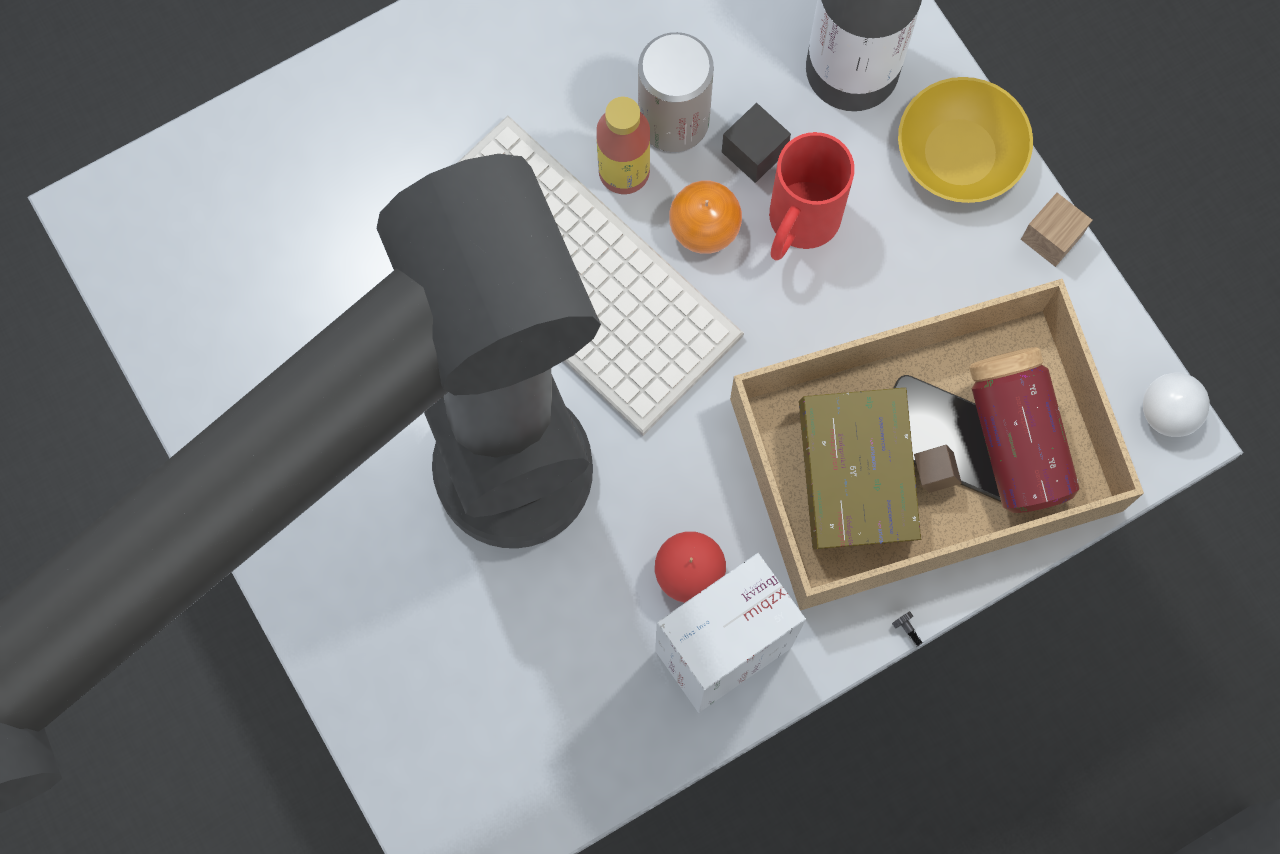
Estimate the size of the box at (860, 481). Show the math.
Real size ≈ 13.0 cm
Endpoints: (852, 392), (866, 544)
Size in pixels = √((866 - 852)² + (544 - 392)²) = 153 px
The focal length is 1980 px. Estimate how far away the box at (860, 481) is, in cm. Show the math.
Distance = focal length · real size / size in pixels = 1980 · 13.0 / 153 = 168.2 cm
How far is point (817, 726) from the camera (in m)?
2.31
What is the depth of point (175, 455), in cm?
125.4
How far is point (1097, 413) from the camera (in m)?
1.71
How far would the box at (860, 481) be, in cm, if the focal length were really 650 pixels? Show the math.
Distance = focal length · real size / size in pixels = 650 · 13.0 / 153 = 55.2 cm
